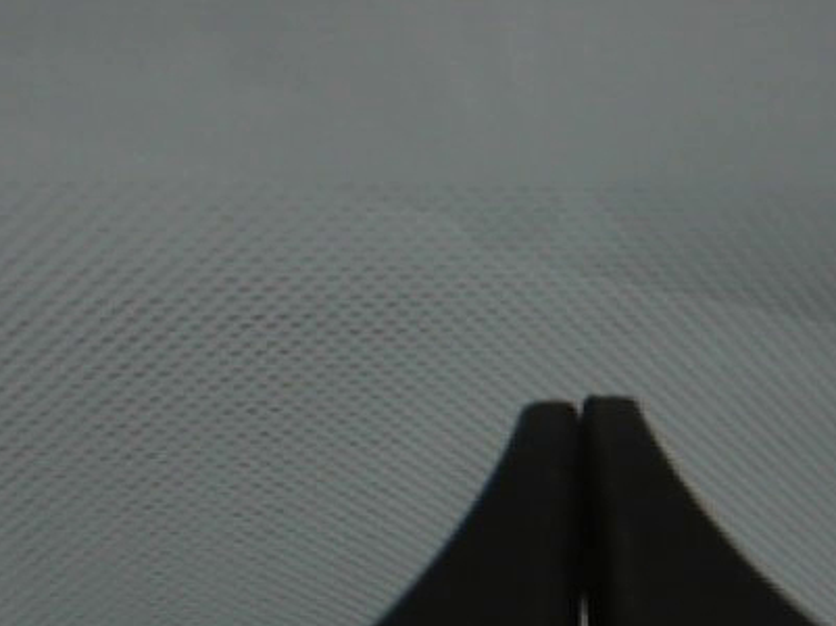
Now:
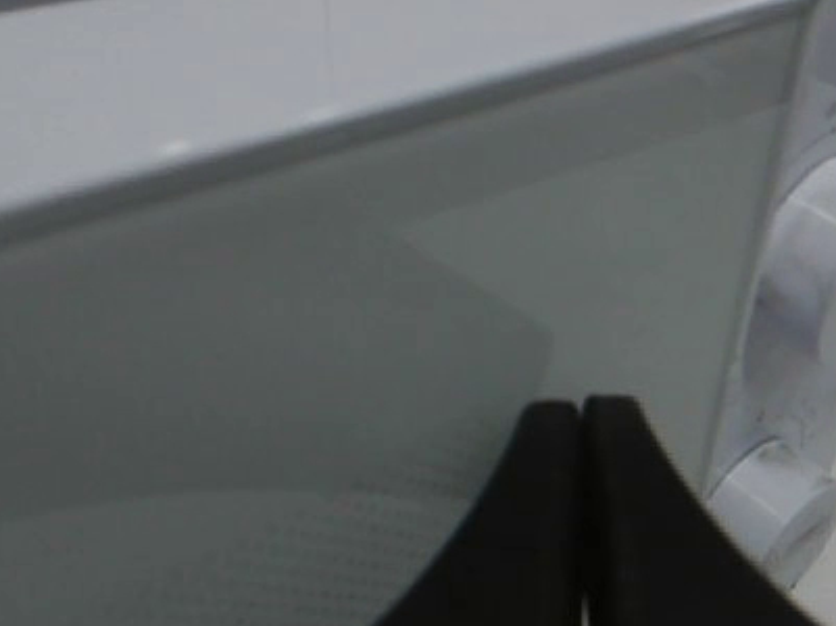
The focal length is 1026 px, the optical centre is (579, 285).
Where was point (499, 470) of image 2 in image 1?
on the gripper
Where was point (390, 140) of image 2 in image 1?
out of view
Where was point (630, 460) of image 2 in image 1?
on the gripper
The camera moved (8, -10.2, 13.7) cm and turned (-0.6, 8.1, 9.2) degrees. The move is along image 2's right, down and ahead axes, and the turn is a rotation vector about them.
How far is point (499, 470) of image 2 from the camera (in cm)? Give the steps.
Match in image 1: it moves with the camera, so can't triangulate
Estimated depth ~ 10.1 cm
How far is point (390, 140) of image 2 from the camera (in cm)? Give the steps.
Match in image 1: out of view, so can't triangulate
Estimated depth ~ 9.1 cm
